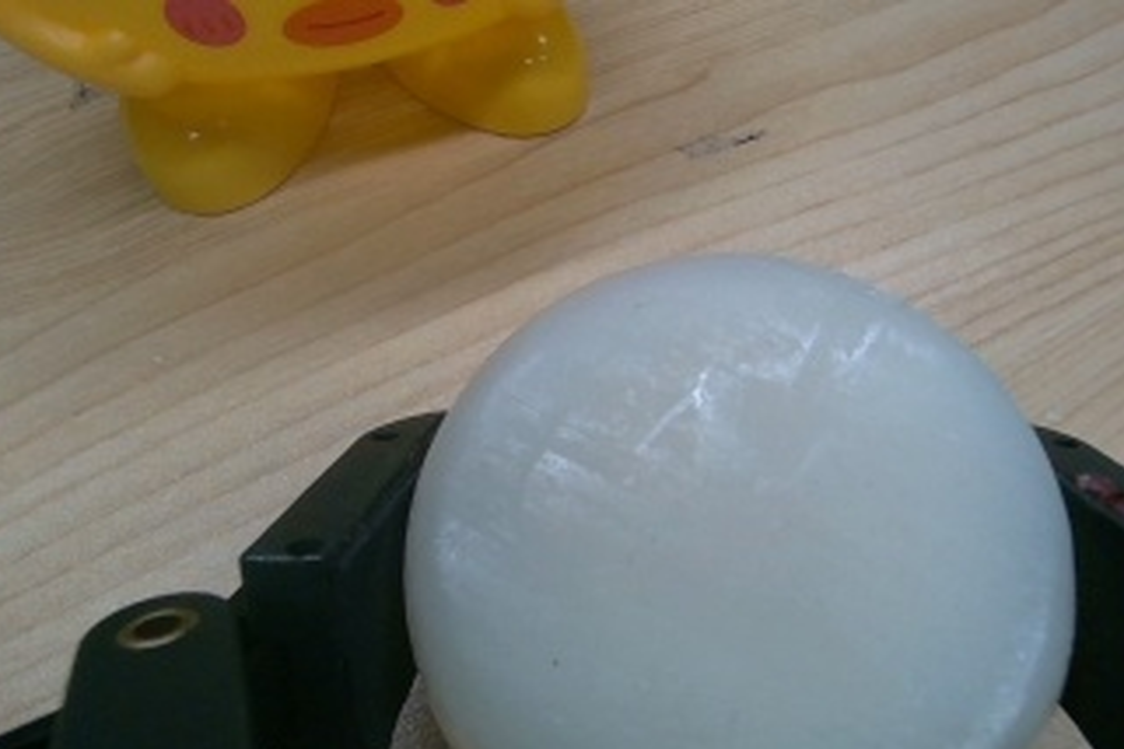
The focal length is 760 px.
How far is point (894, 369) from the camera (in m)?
0.07
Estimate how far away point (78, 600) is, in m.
0.11
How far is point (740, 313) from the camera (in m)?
0.08
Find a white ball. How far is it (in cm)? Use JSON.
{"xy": [737, 568], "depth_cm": 6.7}
